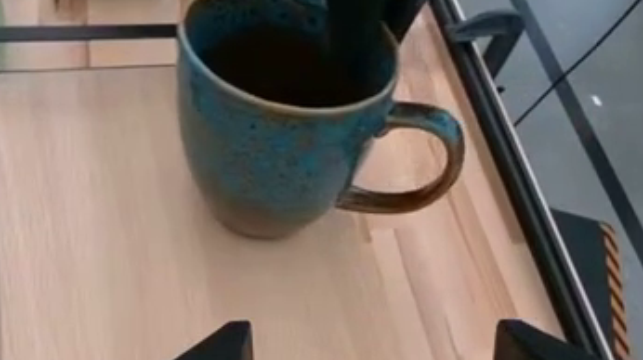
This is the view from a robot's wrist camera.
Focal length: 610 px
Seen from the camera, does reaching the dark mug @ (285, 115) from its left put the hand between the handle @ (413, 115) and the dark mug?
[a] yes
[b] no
b
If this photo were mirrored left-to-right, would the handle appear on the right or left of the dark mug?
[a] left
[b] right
a
